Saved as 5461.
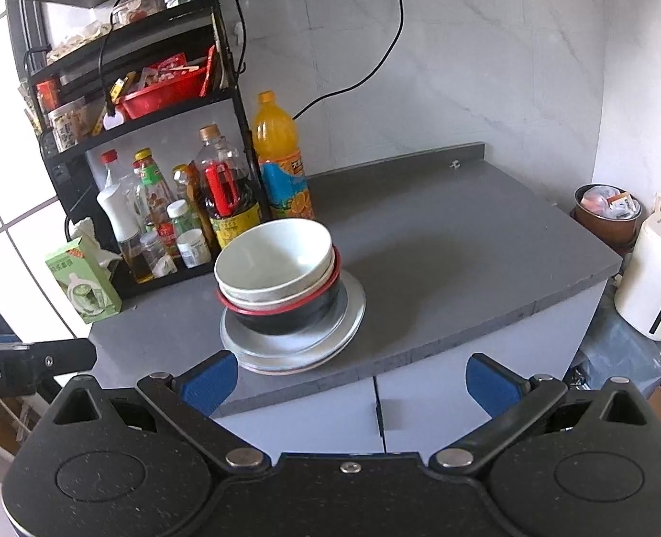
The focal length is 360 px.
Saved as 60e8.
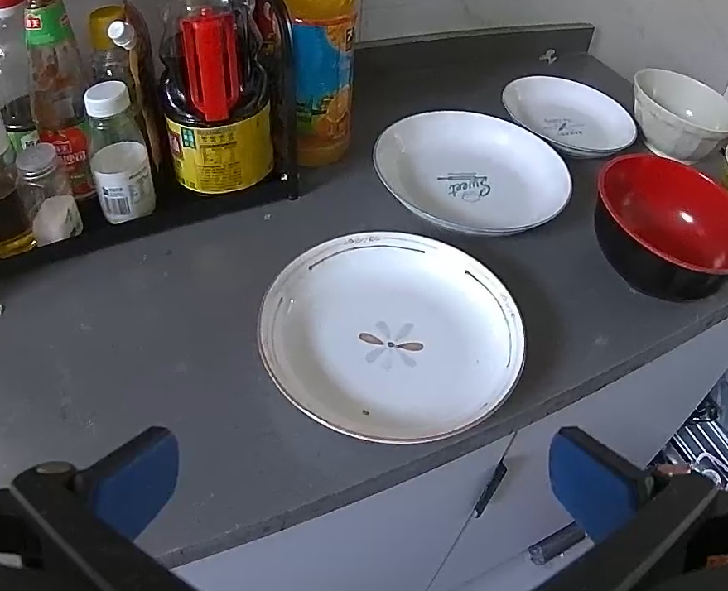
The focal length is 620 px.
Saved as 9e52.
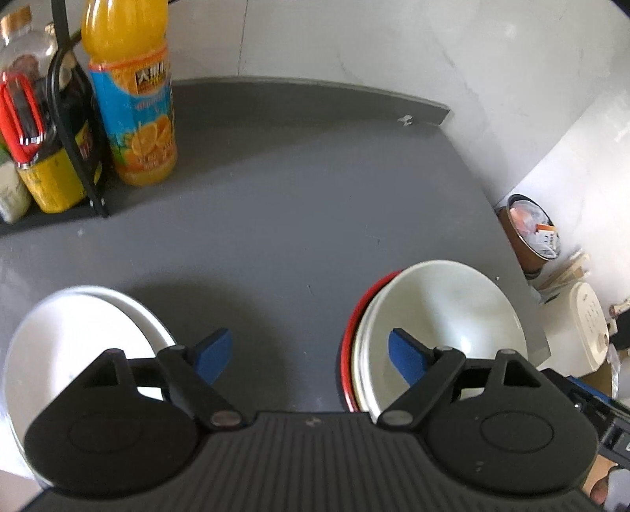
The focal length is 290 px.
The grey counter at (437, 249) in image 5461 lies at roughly 604 mm from the camera.
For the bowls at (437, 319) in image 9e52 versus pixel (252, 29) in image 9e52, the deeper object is pixel (252, 29) in image 9e52.
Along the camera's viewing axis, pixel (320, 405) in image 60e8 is 429 mm out.
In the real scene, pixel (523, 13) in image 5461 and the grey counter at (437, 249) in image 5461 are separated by 722 mm, point to point.
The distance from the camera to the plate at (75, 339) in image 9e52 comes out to 202 mm.
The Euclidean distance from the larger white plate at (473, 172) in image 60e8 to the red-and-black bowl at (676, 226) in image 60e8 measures 225 mm.
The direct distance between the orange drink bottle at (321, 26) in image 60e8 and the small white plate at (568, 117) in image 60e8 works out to 381 mm.
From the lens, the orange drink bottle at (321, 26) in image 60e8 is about 524 mm away.
